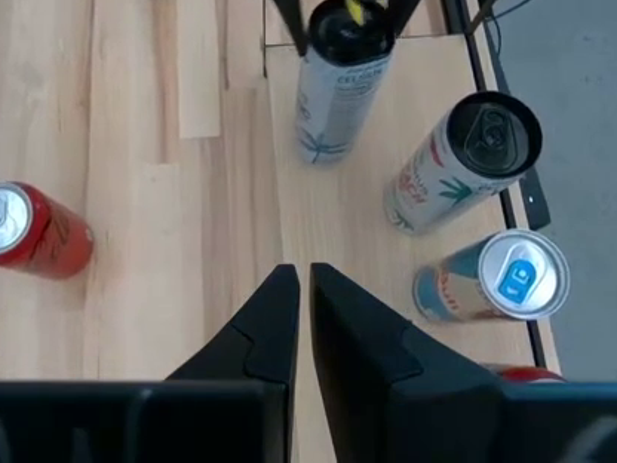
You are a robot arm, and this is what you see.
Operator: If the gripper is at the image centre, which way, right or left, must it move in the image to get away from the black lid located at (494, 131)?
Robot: left
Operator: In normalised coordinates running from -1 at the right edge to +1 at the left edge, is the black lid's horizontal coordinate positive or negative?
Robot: negative
